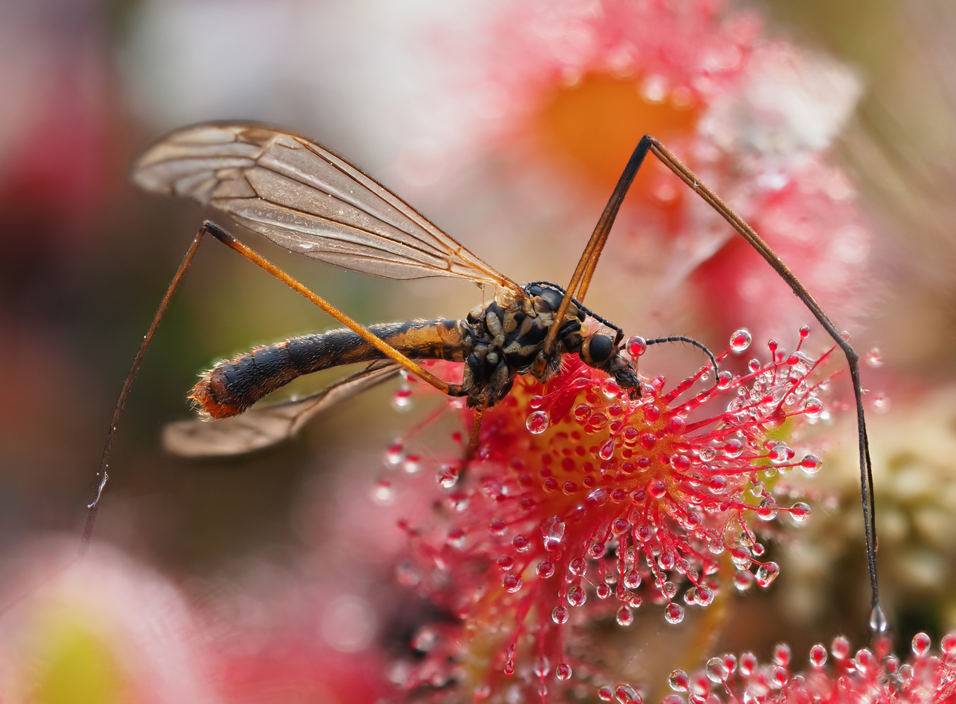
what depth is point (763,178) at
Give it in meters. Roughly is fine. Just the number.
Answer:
0.04
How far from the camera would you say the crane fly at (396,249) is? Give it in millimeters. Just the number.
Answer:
34
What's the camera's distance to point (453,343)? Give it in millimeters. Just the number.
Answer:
33
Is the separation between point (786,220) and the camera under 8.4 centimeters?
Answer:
yes
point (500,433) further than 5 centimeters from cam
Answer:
no
